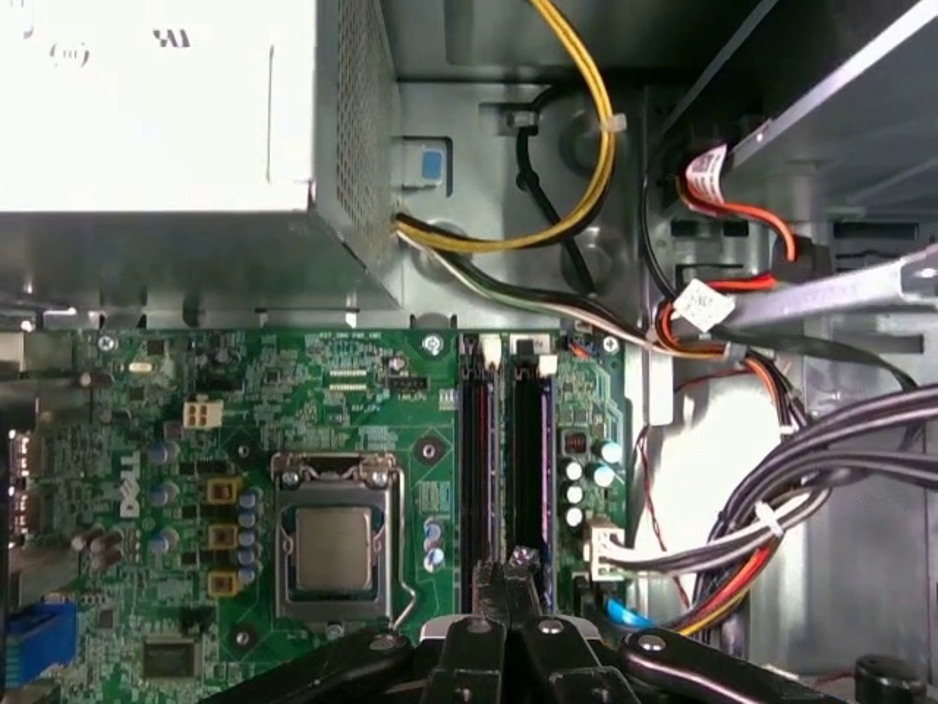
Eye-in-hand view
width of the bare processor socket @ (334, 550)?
4.6 cm
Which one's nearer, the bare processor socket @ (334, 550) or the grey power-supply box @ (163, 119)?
the grey power-supply box
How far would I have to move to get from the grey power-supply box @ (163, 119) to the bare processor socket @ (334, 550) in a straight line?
17.5 cm
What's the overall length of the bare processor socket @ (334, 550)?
6.5 cm
